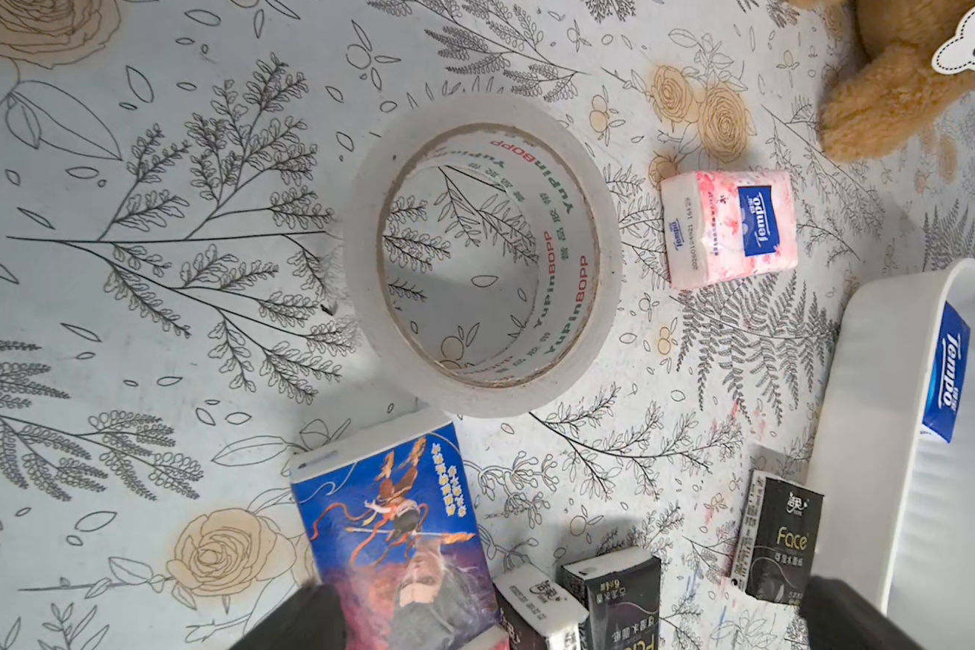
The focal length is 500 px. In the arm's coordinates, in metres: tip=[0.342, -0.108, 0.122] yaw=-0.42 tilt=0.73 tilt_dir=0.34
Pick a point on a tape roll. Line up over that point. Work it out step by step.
Tape roll: at (482, 219)
Going straight down, the gripper lands at: (423, 486)
Offset right in the image ≈ 0.033 m
Offset up in the image ≈ 0.090 m
Image right, in the arm's axes = (cos(yaw), sin(yaw)) = (cos(-0.42), sin(-0.42)) = (0.913, -0.408)
Image up, in the arm's axes = (-sin(yaw), cos(yaw)) = (0.408, 0.913)
Move = offset right × image right + offset up × image up = 0.033 × (0.913, -0.408) + 0.090 × (0.408, 0.913) = (0.067, 0.069) m
Goal = tip + move = (0.342, -0.108) + (0.067, 0.069) = (0.409, -0.039) m
Length of the move = √(0.067² + 0.069²) = 0.096 m
Lined up already (within 0.02 m)? 0.096 ≥ 0.02, so no
